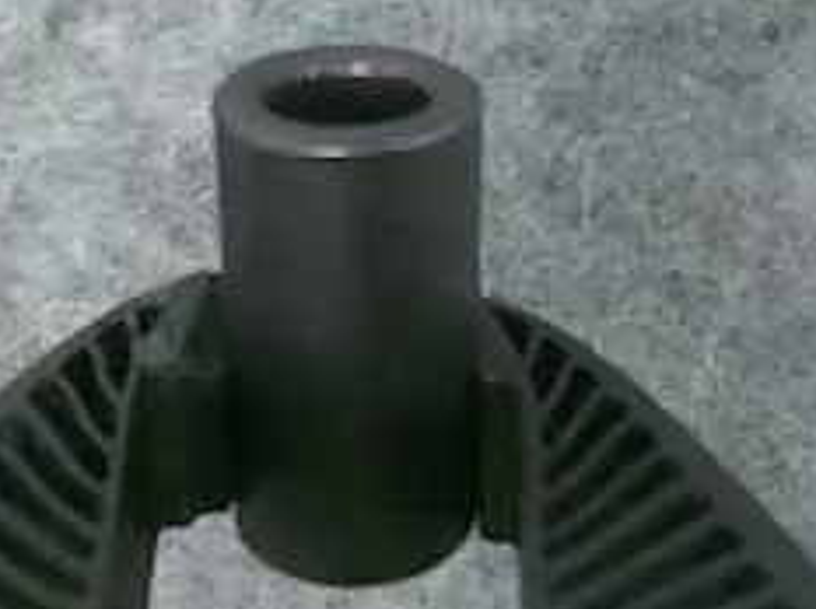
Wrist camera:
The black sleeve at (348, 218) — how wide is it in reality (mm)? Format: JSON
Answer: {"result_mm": 19}
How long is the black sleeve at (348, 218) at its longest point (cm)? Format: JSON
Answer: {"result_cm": 4.1}
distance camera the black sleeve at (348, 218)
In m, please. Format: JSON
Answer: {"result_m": 0.110}
